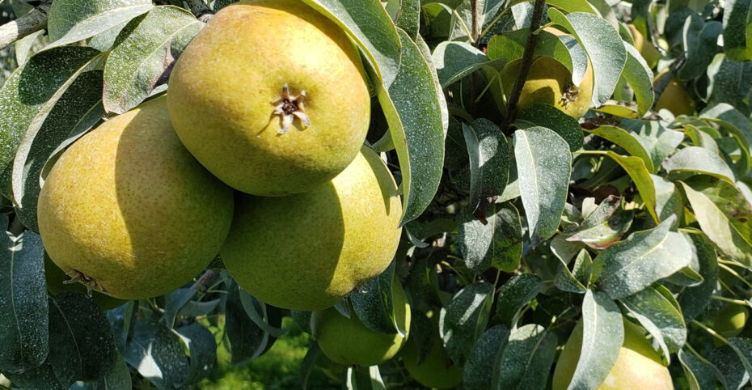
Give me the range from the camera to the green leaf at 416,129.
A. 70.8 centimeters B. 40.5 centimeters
B. 40.5 centimeters
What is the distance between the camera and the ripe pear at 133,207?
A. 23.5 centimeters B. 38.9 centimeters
B. 38.9 centimeters
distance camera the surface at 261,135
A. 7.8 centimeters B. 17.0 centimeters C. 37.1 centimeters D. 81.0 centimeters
C. 37.1 centimeters
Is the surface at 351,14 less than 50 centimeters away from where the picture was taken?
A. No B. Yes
B. Yes
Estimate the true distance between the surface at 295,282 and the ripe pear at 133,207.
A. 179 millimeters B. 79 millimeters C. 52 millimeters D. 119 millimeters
B. 79 millimeters
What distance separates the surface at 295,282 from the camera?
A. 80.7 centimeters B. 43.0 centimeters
B. 43.0 centimeters
